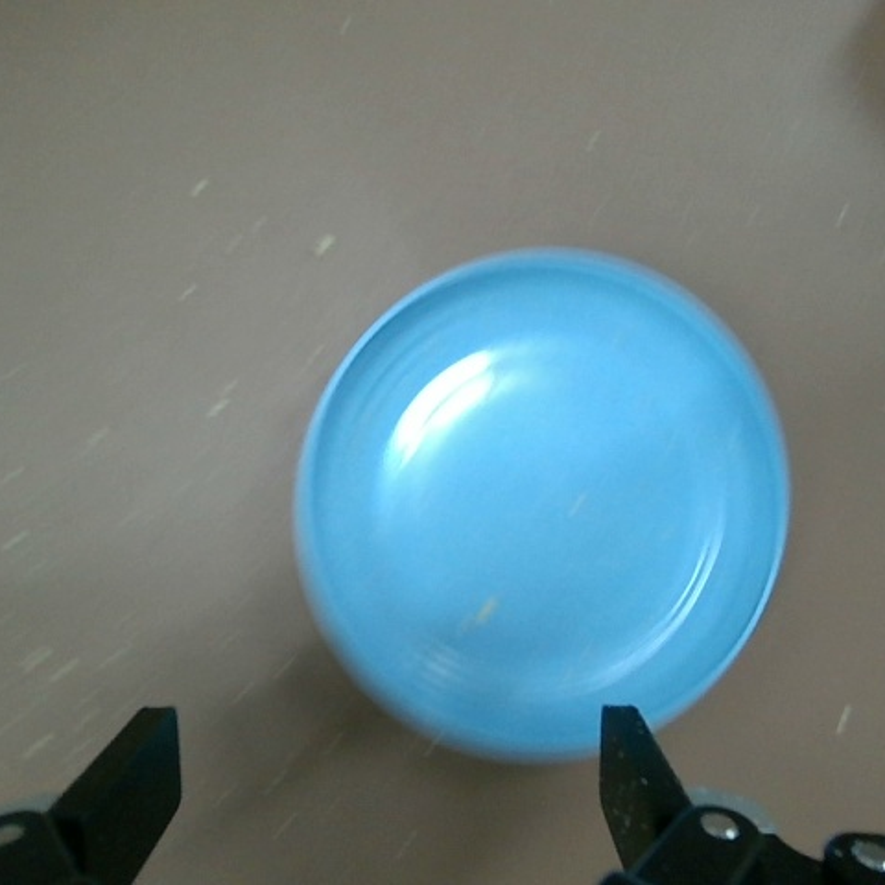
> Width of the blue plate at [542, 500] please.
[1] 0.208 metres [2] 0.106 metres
1
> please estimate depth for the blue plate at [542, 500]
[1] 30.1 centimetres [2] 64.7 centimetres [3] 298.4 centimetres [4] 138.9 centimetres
1
